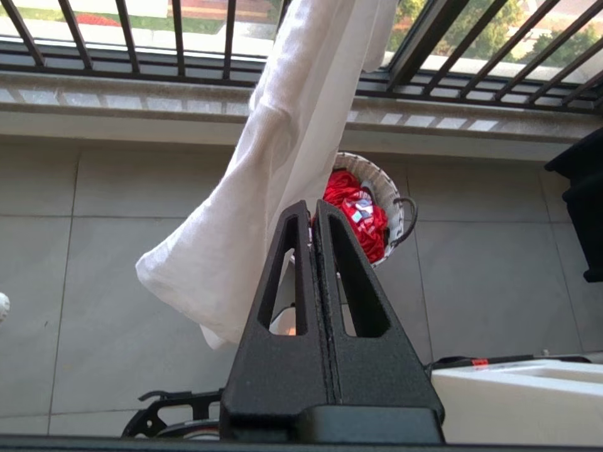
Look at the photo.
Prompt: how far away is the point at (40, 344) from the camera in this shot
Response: 1.09 m

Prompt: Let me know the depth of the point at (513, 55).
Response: 1.34 m

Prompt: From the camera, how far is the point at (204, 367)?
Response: 1.18 m

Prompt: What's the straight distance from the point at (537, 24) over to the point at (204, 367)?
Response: 1.38 m

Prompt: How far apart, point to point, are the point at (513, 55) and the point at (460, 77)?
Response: 0.17 m

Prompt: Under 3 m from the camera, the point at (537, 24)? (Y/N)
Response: Y

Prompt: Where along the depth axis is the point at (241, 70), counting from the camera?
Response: 1.18 m

